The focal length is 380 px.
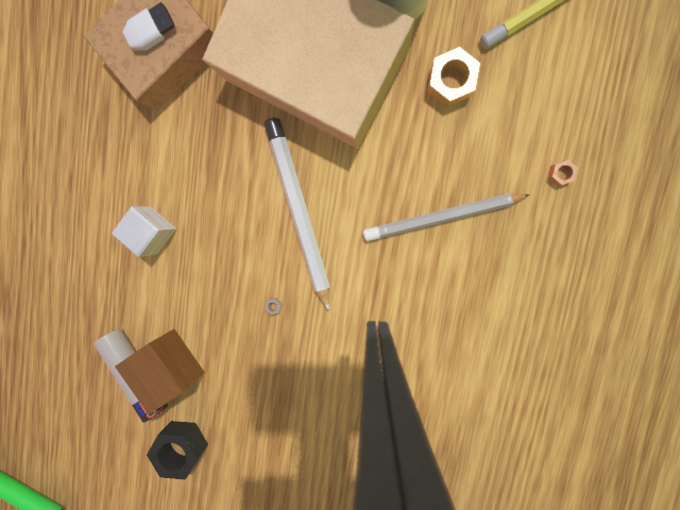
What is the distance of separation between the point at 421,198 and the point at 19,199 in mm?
281

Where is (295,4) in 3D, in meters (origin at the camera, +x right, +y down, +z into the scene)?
(-0.023, -0.133, 0.200)

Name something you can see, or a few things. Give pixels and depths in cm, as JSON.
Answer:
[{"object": "cube", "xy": [143, 231], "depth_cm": 23.5}, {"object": "block", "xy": [159, 371], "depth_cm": 23.7}, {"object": "nut", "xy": [269, 307], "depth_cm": 25.4}, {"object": "pencil", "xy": [443, 216], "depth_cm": 23.1}, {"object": "box", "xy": [313, 57], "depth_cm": 20.2}]

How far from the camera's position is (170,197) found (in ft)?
0.84

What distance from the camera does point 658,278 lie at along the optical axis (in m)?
0.23

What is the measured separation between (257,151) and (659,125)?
242mm

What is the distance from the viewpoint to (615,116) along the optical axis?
221 mm

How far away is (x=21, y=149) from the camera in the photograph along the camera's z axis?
0.26 metres

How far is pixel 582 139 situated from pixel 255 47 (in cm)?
19.7

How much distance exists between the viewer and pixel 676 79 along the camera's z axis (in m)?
0.22

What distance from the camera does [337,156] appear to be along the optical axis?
24.1cm

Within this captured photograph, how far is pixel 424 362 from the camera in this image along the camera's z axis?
250 millimetres

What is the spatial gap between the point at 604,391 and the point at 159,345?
28.7 cm

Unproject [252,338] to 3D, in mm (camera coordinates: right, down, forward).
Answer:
(-61, 58, 260)

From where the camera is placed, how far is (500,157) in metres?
0.23

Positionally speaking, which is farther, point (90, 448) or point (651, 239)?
point (90, 448)

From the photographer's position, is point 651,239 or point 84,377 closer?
point 651,239

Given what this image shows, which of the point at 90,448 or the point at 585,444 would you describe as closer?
the point at 585,444
